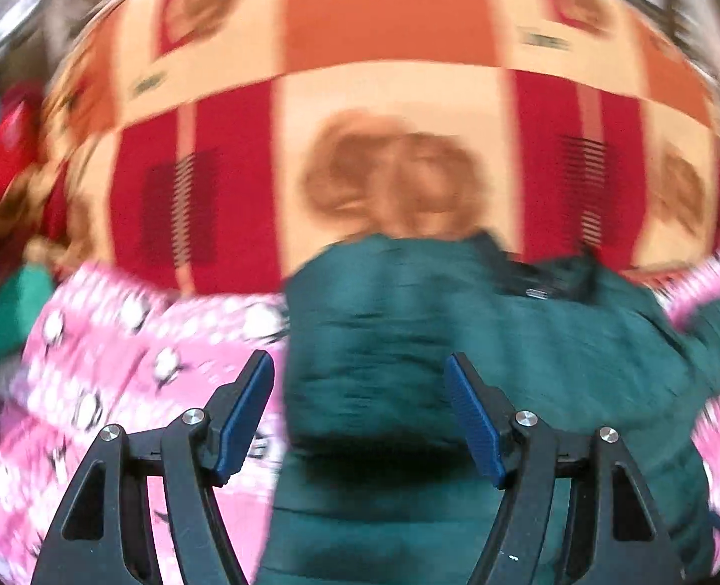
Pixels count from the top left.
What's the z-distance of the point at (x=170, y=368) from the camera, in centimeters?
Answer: 26.0 cm.
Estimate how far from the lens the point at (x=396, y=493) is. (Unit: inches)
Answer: 6.5 in.
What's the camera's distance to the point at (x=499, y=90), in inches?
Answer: 10.3 in.
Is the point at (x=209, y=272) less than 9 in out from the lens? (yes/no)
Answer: No.
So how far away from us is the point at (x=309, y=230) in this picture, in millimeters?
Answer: 318 mm.
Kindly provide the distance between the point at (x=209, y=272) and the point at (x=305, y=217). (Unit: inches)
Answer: 5.2 in.
